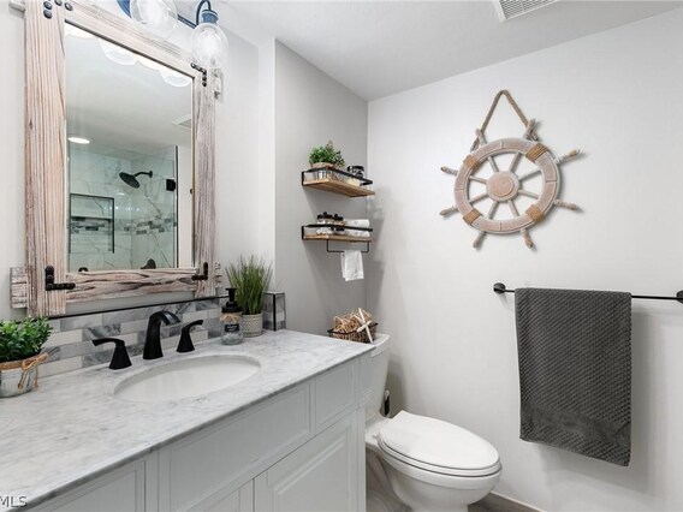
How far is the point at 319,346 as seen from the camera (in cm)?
129

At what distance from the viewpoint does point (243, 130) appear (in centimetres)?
159

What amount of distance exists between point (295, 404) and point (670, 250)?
1653mm

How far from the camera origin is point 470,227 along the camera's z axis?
1.92m

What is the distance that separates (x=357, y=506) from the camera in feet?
4.13

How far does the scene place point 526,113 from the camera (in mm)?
1784

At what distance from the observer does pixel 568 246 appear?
169 centimetres

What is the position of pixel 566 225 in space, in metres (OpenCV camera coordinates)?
(1.08, -0.15, 1.69)

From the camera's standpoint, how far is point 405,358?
2121mm

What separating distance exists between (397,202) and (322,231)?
2.24 feet

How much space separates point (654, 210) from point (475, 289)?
2.64ft

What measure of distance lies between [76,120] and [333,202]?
1.25 metres

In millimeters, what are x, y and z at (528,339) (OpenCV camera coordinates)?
(885, 397, 1664)

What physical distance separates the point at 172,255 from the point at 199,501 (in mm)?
854

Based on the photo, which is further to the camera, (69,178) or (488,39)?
(488,39)

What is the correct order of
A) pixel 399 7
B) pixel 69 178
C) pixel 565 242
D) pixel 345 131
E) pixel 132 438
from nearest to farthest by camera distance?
pixel 132 438 < pixel 69 178 < pixel 399 7 < pixel 565 242 < pixel 345 131

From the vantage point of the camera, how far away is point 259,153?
166cm

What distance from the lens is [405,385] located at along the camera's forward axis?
212cm

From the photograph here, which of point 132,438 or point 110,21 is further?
point 110,21

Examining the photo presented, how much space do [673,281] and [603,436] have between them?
2.34ft

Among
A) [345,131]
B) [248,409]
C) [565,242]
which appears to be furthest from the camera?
[345,131]

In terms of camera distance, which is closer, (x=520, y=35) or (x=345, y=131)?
(x=520, y=35)

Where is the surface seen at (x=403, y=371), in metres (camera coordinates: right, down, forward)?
(0.38, 0.72, 2.13)
